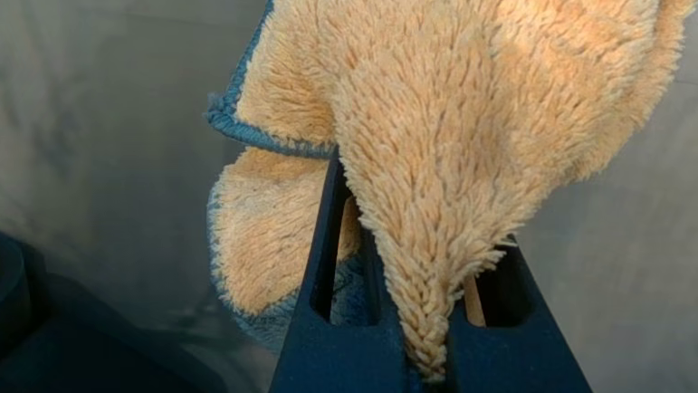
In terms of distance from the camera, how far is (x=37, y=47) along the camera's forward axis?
418 millimetres

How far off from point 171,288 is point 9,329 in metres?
0.126

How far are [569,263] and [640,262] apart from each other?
0.058 meters

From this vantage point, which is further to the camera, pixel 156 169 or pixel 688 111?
pixel 156 169

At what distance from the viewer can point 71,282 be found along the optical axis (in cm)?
51.8

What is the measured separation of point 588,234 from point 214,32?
13.01 inches

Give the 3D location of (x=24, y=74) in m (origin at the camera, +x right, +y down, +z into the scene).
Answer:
(-0.244, -0.092, 0.429)

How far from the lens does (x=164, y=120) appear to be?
44.0 centimetres

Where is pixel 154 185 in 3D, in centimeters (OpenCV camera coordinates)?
(-15.8, -1.0, 46.7)

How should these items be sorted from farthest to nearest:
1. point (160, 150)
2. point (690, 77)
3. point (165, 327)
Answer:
point (165, 327) > point (160, 150) > point (690, 77)

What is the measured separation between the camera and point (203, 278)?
0.508 metres

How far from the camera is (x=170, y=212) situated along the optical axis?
0.479m

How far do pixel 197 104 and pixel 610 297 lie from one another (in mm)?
376

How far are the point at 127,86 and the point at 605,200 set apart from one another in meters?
0.377

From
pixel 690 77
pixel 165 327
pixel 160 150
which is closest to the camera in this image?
pixel 690 77

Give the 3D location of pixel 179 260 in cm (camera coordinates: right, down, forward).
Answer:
(-14.6, 5.4, 50.1)

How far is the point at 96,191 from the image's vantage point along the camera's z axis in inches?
18.63

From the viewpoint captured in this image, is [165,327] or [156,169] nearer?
[156,169]

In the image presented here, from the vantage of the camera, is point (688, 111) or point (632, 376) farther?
point (632, 376)

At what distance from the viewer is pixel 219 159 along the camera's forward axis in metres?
0.453

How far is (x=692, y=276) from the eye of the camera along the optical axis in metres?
0.481

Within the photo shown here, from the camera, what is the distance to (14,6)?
0.405 m

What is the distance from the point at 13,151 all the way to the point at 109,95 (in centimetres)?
10.1
